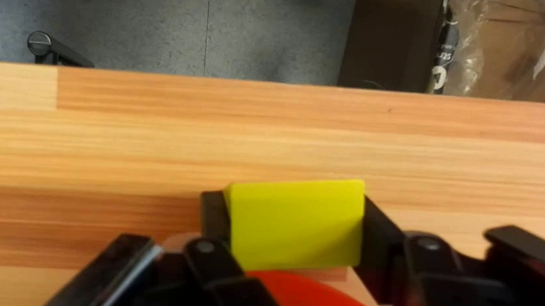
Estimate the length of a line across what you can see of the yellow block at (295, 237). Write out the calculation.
Physical size ≈ 2.8 cm
Opposite edges: (294, 182), (297, 269)
Size in the image = √((297 - 294)² + (269 - 182)²) = 87 px
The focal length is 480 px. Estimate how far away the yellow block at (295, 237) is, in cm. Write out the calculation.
Distance from the camera = focal length · physical size / size in the image = 480 · 2.8 / 87 = 15.4 cm
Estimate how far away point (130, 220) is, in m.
0.19
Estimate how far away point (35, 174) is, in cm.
18.7
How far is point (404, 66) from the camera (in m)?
0.48
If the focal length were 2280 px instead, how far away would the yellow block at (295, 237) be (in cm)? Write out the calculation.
Distance from the camera = focal length · physical size / size in the image = 2280 · 2.8 / 87 = 73.4 cm
